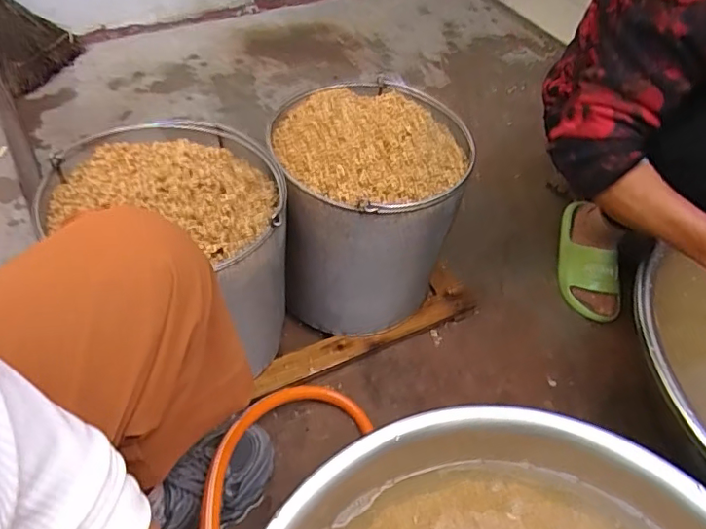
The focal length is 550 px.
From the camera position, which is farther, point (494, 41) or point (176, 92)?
point (494, 41)

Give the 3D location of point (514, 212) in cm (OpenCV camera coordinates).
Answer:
(35.3, -11.4, 119.2)

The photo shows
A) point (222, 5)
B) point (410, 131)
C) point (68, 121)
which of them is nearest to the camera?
point (410, 131)

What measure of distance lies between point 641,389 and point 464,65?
1007 millimetres

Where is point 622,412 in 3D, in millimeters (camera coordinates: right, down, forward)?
(453, 249, 916)

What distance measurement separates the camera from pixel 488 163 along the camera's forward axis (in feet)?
4.172

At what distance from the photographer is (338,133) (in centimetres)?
73.5

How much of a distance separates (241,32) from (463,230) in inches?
35.52

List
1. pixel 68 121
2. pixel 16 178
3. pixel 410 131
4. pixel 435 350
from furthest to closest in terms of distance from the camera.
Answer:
pixel 68 121 > pixel 435 350 > pixel 16 178 > pixel 410 131

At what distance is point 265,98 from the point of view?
1.415 meters

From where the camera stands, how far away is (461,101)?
1445 mm

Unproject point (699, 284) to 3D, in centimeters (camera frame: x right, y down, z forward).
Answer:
(54.9, 3.2, 86.4)

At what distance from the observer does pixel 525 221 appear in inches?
46.61

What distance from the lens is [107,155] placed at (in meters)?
0.711

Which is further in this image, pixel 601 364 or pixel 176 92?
pixel 176 92

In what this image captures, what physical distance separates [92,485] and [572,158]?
624mm

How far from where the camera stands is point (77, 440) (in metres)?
0.290

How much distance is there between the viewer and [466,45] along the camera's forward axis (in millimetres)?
1628

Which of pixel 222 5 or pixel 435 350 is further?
pixel 222 5

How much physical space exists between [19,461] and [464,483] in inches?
23.67

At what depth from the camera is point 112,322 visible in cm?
39.0

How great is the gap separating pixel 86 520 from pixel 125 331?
0.456ft

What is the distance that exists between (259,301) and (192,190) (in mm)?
168
